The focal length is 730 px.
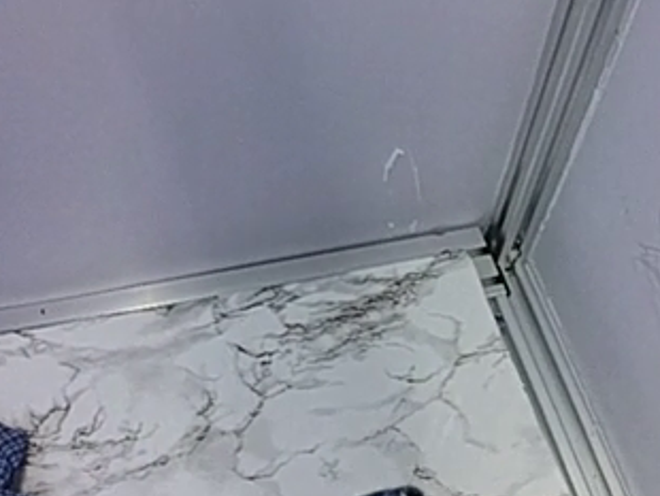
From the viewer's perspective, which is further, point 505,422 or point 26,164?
point 505,422

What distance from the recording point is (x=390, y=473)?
1.544 ft

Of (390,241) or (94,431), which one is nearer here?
(94,431)

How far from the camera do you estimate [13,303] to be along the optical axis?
53.7 centimetres

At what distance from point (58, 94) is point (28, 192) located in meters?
0.086

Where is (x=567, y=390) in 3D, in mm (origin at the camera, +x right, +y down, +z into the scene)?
(172, 106, 512)

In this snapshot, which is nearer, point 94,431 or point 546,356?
point 94,431

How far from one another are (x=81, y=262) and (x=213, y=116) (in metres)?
0.165

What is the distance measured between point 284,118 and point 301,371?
17.7cm

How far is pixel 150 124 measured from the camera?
436 millimetres

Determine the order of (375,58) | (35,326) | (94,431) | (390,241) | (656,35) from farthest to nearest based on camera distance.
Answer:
(390,241), (35,326), (94,431), (375,58), (656,35)

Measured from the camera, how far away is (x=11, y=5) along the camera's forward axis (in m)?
0.347

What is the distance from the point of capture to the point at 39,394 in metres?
0.494

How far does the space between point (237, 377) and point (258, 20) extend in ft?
0.808

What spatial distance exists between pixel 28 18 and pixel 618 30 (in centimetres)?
34.3

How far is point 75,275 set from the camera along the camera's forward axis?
53.2 cm

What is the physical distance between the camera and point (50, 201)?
46.7 centimetres

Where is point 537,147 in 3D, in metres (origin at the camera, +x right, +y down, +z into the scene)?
(0.149, -0.072, 0.510)

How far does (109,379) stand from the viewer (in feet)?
1.654

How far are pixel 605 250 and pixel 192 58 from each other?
0.304m

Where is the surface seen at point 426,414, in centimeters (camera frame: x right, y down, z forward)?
(6.5, 11.5, 49.6)

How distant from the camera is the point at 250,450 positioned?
0.478 m

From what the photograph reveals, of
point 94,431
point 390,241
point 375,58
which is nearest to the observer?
point 375,58
